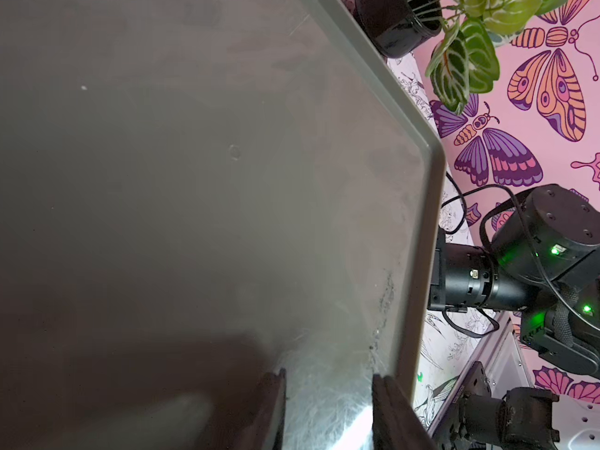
- the black plant pot near (386, 17) distance along gripper axis (centimetres): 31.0
- left or right the black plant pot near (386, 17): right
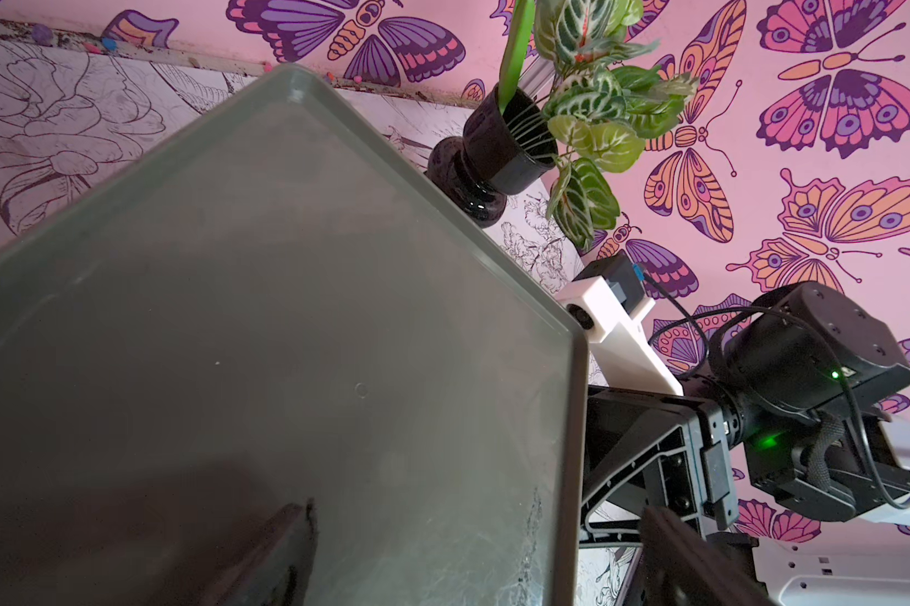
- the black pot near (480, 167) distance along gripper axis (centimetres): 33.3
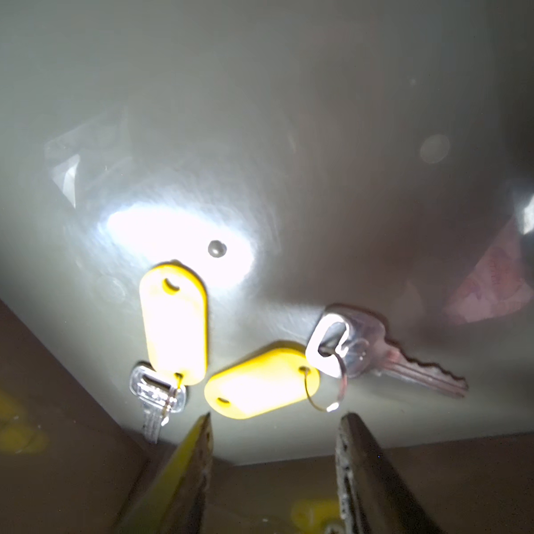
- the yellow oblong tag near (173, 297) distance along gripper axis (centimetres): 2.0
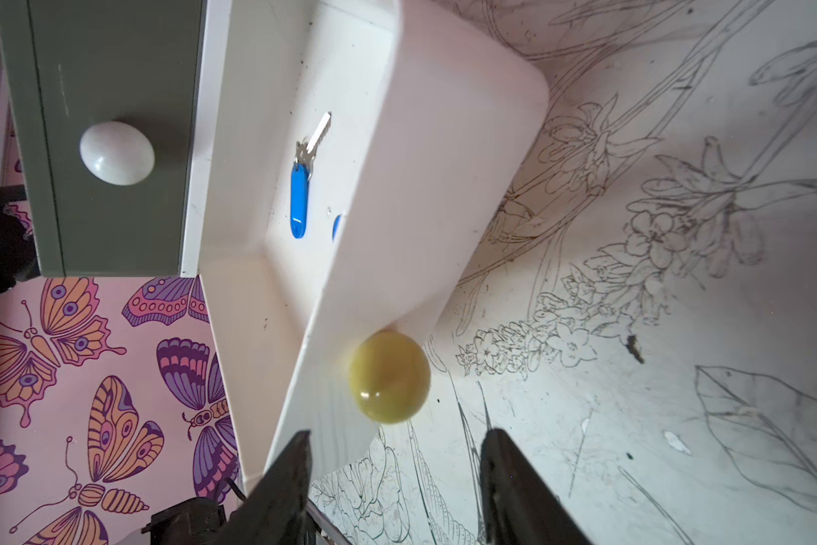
- the pale round knob near (116, 149) distance along gripper axis (centimetres): 10.2
